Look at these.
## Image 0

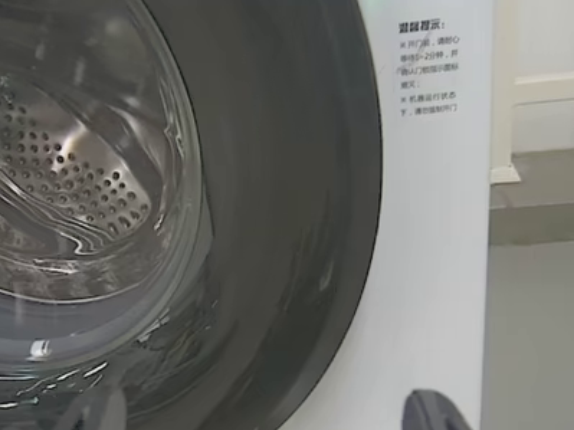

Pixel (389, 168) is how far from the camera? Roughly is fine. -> 392 millimetres.
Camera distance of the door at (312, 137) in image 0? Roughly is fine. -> 350 millimetres.
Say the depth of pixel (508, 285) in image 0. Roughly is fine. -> 1076 millimetres.
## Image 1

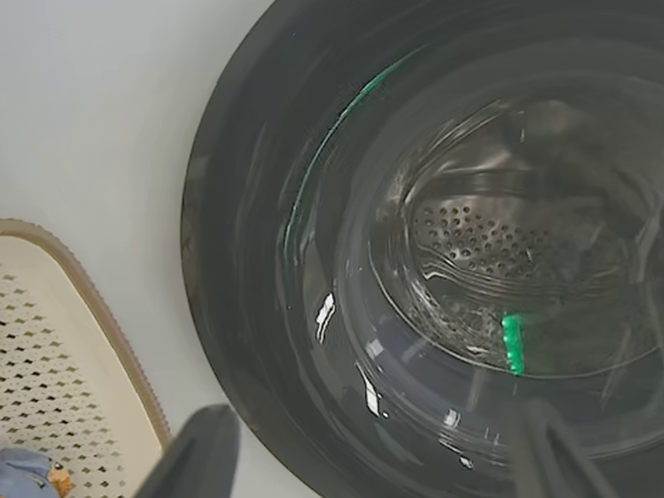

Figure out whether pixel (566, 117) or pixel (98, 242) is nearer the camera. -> Pixel (566, 117).
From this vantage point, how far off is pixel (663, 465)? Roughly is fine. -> 479 millimetres.
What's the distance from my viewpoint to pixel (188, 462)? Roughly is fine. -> 96 millimetres.
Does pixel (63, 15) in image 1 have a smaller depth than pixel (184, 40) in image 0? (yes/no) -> No.
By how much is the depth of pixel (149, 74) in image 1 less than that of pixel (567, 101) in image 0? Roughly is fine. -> 868 millimetres.
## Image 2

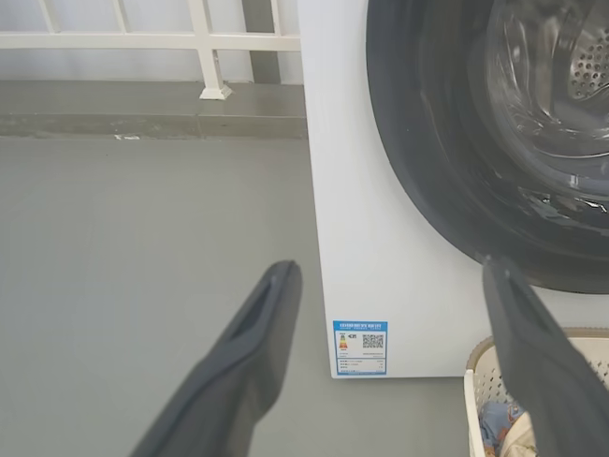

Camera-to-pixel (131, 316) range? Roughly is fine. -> 778 millimetres.
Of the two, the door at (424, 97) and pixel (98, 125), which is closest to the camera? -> The door at (424, 97).
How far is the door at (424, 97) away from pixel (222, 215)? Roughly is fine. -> 650 millimetres.
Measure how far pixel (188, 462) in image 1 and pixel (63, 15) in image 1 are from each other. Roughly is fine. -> 404 millimetres.
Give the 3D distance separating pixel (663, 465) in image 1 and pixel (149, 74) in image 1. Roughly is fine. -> 446 millimetres.
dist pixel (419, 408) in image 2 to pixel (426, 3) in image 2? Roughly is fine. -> 494 millimetres.
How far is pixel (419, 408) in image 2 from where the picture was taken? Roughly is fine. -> 604 millimetres.
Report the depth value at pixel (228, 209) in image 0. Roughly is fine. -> 388 millimetres.
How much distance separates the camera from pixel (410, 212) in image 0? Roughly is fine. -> 402 millimetres.
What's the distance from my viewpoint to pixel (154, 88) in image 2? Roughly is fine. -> 1253 millimetres.
